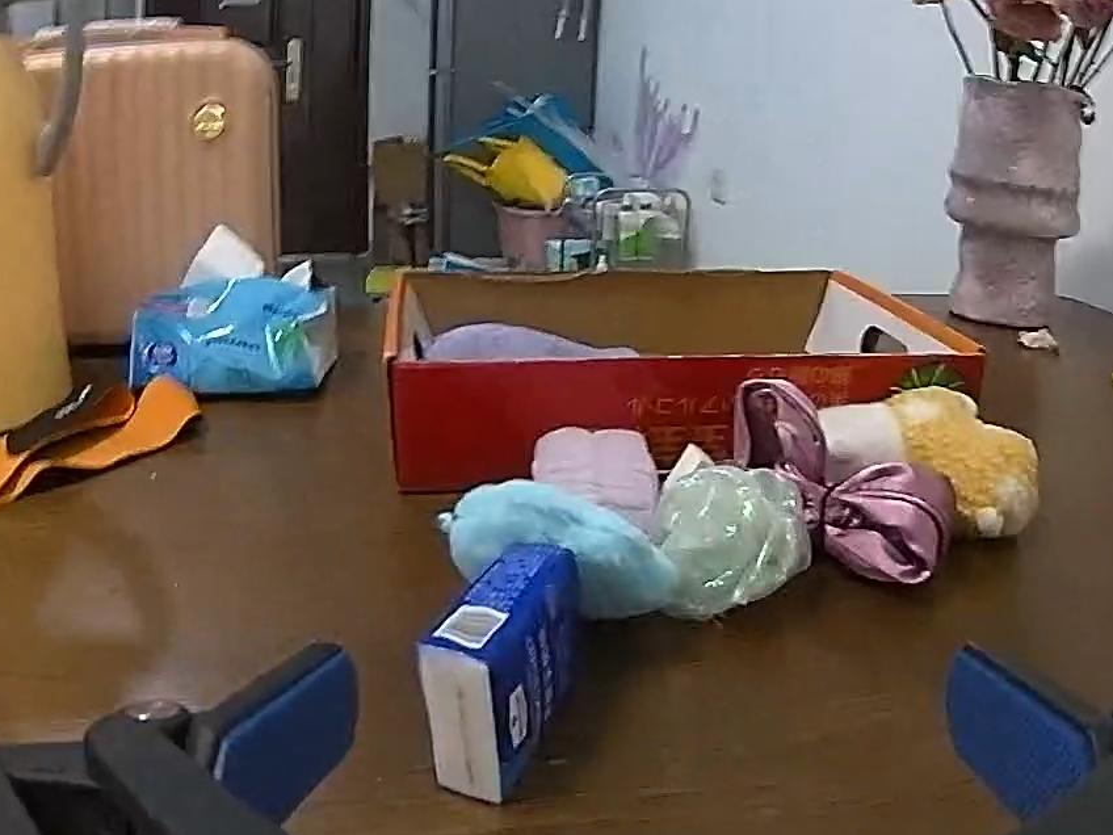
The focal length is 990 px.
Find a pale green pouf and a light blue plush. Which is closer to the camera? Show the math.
Pale green pouf: at (734, 542), depth: about 37.4 cm
Light blue plush: at (561, 529), depth: about 33.0 cm
Comparison: 33.0 < 37.4
Closer to the camera: light blue plush
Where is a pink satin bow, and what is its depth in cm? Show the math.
Location: (852, 490)
Endpoints: (735, 424), (944, 552)
Size in the image = sqrt((944 - 735)^2 + (552 - 424)^2) = 245 px
Actual size: about 11.2 cm
Depth = focal length * actual size / size in the image = 990 * 11.2 / 245 = 45.3 cm
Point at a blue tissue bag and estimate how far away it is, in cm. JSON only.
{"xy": [242, 332], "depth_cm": 59.1}
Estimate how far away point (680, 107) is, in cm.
245.7
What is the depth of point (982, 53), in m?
1.27
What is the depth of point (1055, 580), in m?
0.43
